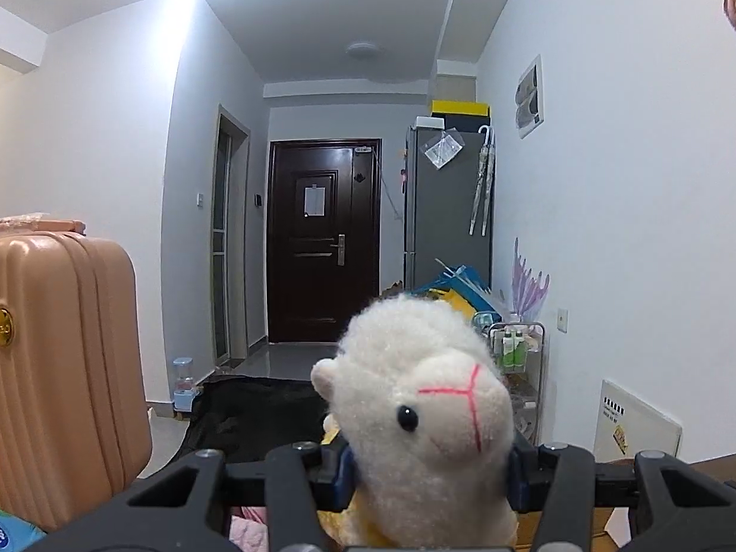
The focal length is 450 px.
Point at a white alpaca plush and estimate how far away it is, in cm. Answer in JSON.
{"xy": [412, 388], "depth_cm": 10.4}
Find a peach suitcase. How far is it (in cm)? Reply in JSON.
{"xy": [88, 407], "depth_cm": 24.9}
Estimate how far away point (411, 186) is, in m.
2.753
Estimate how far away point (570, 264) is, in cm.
162.4
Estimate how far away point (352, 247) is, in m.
4.486
